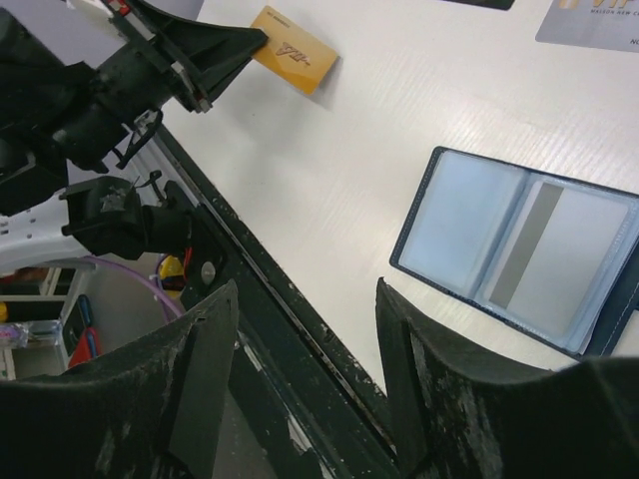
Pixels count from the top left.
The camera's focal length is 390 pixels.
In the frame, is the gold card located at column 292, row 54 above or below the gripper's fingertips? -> above
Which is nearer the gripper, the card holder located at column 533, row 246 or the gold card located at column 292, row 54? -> card holder
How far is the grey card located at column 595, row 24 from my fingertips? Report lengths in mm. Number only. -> 260
